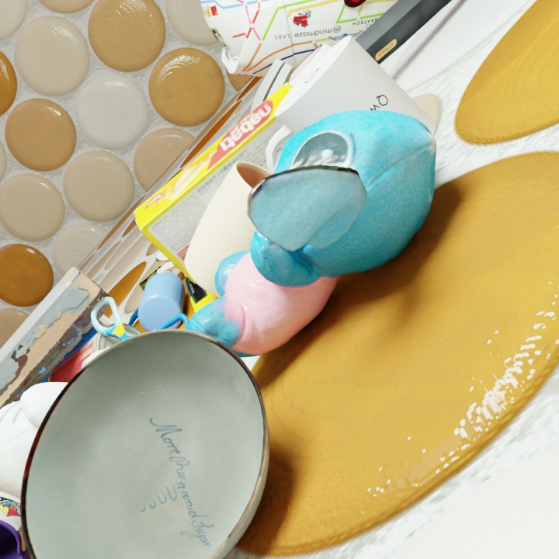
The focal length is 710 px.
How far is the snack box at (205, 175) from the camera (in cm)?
70.7
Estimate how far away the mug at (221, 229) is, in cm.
64.0
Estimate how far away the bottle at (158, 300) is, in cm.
82.3
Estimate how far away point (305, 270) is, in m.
0.399
